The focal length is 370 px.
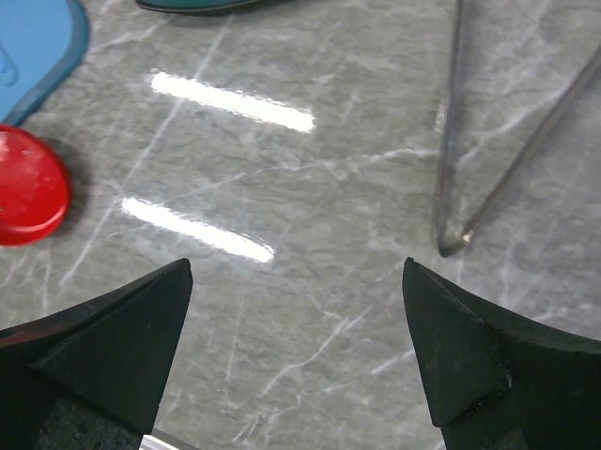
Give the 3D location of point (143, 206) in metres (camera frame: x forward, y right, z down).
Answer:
(0.335, -0.149, -0.015)

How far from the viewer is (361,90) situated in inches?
11.13

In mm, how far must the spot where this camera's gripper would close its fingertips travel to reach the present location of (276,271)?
167

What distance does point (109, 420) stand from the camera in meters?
0.091

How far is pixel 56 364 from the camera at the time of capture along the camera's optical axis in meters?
0.073

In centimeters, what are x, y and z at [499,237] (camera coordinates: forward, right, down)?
(27.4, 14.3, 1.1)

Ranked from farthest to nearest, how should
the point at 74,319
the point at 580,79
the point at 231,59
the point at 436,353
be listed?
the point at 231,59
the point at 580,79
the point at 436,353
the point at 74,319

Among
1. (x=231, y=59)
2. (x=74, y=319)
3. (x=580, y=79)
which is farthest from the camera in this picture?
(x=231, y=59)

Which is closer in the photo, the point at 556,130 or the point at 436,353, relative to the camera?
the point at 436,353

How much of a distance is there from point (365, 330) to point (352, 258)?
61mm

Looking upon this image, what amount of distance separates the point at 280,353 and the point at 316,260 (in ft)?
0.298

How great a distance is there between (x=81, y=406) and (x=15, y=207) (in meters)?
0.354

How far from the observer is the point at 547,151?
0.854 feet

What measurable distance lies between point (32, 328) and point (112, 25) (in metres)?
0.330

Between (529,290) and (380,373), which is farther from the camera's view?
(380,373)

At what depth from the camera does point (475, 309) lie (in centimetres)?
9.3

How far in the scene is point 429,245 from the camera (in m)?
0.285

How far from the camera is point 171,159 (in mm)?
323

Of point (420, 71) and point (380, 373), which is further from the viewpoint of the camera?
point (380, 373)

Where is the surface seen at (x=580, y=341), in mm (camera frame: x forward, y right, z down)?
(71, 53, 23)

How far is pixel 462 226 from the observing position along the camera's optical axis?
10.95 inches

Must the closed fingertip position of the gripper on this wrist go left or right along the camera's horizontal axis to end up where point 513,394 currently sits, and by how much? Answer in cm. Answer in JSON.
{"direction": "right", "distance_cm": 4.4}

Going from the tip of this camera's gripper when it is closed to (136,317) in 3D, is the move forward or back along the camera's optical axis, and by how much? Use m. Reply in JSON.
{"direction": "back", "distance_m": 0.044}

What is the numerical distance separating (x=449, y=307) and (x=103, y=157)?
0.340m

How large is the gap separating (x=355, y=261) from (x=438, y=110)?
131 millimetres

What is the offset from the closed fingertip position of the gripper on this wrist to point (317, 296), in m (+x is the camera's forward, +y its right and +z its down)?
(0.159, 0.014, 0.043)

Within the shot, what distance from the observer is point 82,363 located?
0.080m
